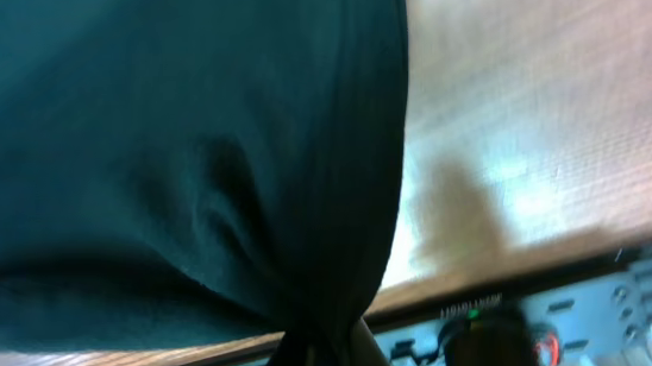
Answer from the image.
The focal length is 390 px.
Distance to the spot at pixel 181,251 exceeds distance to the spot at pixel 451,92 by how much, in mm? 88mm
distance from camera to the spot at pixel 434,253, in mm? 283mm
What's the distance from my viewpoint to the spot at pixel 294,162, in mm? 262mm
